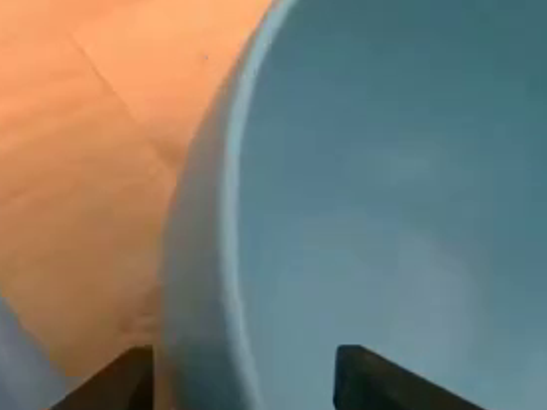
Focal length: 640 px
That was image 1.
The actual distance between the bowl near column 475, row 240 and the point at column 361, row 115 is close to 1.9in.
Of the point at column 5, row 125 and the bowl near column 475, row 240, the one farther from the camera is the bowl near column 475, row 240.
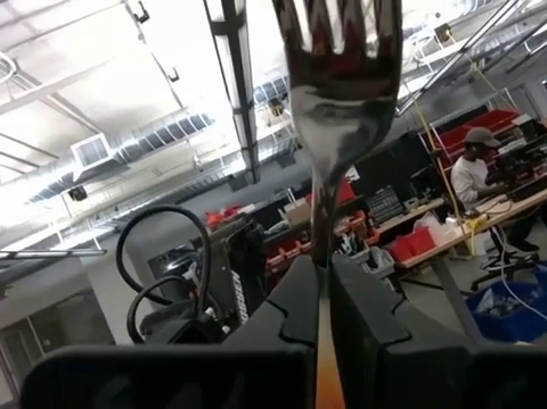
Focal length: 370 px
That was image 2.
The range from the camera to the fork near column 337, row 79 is 3.3in.
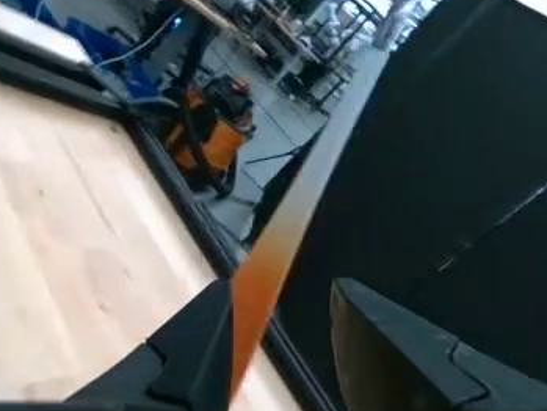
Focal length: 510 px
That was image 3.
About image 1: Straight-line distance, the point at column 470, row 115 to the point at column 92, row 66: 3.8in.
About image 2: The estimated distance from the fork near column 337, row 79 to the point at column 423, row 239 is 86.0in.
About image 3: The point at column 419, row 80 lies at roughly 96.3in from the camera.
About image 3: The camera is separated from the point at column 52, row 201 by 15.5in.
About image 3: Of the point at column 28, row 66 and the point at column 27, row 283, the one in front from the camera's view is the point at column 27, row 283.
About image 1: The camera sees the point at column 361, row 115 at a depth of 6.3in.
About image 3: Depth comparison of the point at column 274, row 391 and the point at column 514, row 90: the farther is the point at column 514, row 90.
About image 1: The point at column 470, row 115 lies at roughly 6.8in from the camera.
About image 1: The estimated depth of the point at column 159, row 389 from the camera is 5.4in.
